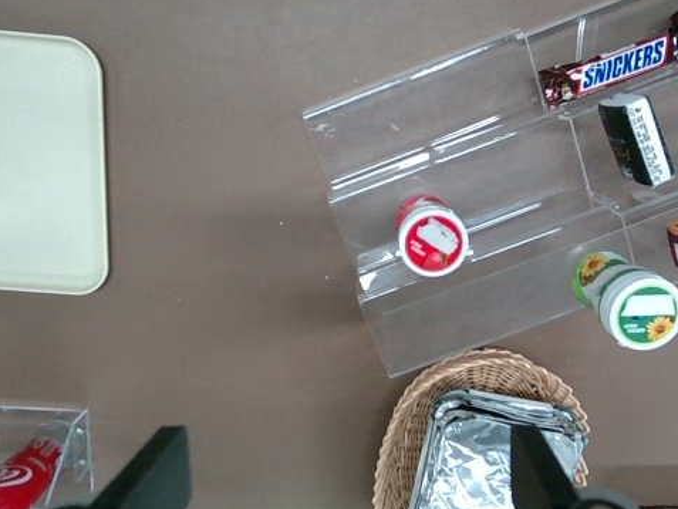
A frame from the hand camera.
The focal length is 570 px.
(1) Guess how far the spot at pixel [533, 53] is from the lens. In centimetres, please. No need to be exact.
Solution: 53 cm.
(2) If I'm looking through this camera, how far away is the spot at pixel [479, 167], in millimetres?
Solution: 563 mm.
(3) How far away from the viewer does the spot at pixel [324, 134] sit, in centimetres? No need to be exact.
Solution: 57 cm.
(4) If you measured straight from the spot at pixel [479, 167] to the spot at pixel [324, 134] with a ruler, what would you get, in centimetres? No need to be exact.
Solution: 16 cm.
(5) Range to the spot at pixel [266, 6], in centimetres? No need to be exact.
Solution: 54 cm.
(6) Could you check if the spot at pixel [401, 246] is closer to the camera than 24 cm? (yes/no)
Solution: No.
